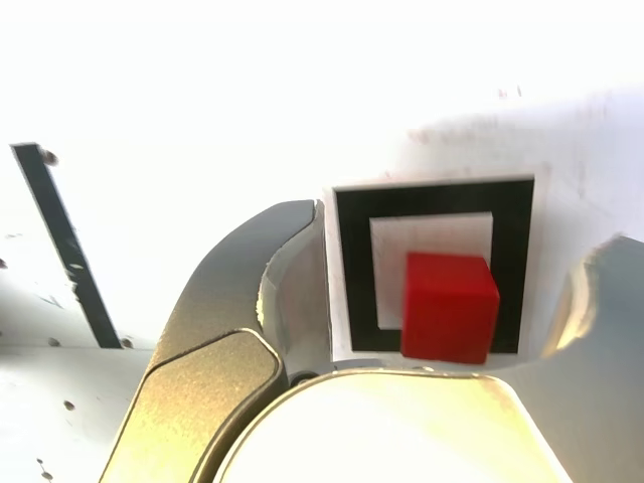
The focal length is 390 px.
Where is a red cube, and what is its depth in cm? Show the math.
Position in the image: (450, 289)
Endpoints: (447, 361), (454, 255)
Size in pixels = sqrt((454 - 447)^2 + (361 - 255)^2) = 106 px
Actual size: about 5.3 cm
Distance from the camera = focal length * actual size / size in pixels = 390 * 5.3 / 106 = 19.5 cm
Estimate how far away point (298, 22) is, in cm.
17.8
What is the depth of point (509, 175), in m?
0.188
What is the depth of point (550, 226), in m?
0.194
